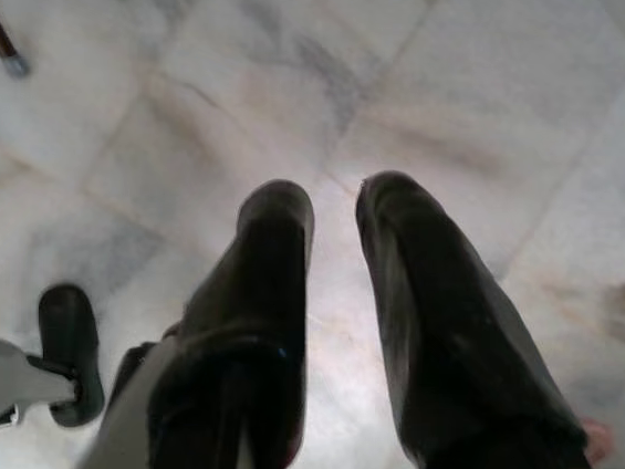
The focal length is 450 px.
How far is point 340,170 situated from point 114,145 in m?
0.330

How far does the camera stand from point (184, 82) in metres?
0.654

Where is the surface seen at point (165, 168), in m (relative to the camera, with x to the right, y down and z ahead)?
(-0.215, -0.096, 0.653)

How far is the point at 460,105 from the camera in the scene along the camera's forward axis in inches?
27.19

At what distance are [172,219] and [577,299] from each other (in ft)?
2.155

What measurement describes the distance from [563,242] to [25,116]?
0.836m

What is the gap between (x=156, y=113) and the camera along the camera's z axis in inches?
25.62

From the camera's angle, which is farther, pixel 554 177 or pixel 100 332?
pixel 554 177

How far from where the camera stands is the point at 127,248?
0.650m

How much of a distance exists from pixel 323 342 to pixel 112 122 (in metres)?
0.448

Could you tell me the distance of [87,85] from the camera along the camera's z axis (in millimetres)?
642

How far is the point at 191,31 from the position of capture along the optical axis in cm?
65.4

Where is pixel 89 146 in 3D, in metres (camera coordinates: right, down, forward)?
(-0.321, -0.126, 0.643)

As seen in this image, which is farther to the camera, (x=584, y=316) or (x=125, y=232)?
(x=584, y=316)

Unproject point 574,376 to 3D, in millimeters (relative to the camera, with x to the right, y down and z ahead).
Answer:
(432, 235, 719)

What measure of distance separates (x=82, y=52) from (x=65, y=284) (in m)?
0.334

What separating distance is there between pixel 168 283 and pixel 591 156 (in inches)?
27.41

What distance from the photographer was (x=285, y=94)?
66.8 cm

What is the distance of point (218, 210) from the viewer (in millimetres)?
661

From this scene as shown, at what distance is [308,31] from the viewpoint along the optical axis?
66.9 cm
